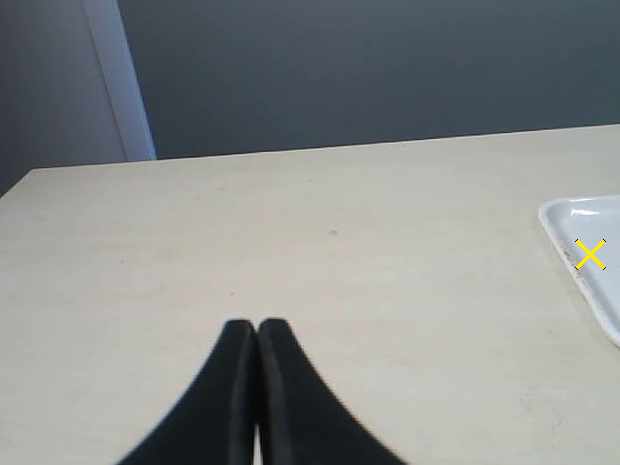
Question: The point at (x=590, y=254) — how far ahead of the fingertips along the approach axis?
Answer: 31.0 centimeters

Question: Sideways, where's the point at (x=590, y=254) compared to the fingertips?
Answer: 26.4 centimeters right

